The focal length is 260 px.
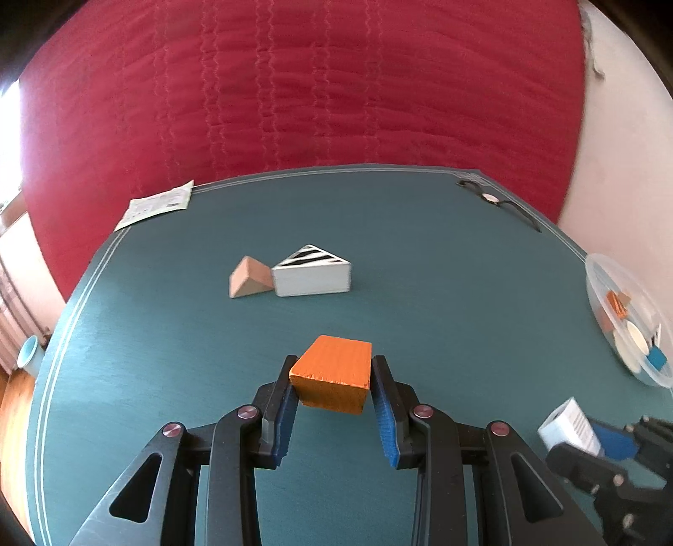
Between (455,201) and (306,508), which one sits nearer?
(306,508)

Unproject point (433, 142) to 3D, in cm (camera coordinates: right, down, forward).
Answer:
(20.4, -33.1, 46.5)

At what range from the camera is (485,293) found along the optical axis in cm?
21.5

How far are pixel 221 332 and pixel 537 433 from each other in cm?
24.1

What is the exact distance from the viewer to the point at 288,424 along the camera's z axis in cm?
8.4

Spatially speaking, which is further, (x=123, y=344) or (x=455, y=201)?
(x=455, y=201)

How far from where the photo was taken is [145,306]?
19.8 cm

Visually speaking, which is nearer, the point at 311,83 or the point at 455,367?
the point at 455,367

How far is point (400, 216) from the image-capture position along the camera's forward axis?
313 mm

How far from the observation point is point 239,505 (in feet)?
0.136

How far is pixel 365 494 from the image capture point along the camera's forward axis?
10.6 cm

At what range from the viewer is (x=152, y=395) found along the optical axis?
0.455 feet

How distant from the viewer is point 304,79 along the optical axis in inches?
13.55

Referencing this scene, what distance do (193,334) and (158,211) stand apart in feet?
0.946

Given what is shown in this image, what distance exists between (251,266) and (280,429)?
0.530 feet

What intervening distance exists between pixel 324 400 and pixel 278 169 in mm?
465

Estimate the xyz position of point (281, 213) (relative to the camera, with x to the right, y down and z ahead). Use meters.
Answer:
(-0.072, -0.104, 0.314)

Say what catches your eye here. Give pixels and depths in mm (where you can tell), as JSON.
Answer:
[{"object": "light blue bin", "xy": [30, 357]}, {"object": "striped white triangular block", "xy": [313, 277], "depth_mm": 198}, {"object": "tan wedge", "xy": [248, 282], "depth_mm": 200}, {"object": "red quilted cover", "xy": [295, 93], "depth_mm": 360}, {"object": "orange block", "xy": [332, 372], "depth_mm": 94}, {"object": "paper leaflet", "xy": [158, 205], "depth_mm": 346}]
